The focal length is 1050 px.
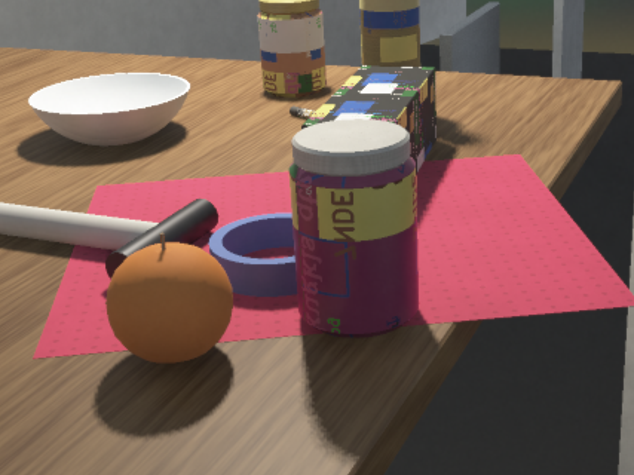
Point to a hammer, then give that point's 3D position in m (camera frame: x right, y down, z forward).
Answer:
[55, 223], at (-0.198, -0.011, 0.806)

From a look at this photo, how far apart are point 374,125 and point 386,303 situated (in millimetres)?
110

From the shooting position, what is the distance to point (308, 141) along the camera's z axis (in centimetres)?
62.5

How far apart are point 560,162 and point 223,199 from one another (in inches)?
11.87

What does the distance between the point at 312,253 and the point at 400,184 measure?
67mm

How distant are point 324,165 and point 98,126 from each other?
45.9cm

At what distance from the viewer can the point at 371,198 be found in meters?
0.609

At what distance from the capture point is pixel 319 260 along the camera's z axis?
0.631m

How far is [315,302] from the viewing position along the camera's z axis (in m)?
0.645

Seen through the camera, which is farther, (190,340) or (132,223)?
(132,223)

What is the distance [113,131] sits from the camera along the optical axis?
3.341 ft

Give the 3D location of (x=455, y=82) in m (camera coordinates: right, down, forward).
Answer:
(0.160, -0.180, 1.215)

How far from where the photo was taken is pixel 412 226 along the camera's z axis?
63.7cm

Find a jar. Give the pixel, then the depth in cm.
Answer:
(291, 43), 116.1 cm

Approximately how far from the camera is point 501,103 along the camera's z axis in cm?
112.3

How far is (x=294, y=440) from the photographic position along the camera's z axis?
0.551 metres

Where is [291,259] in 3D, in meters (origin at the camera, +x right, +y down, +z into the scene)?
(-0.017, 0.014, 0.708)
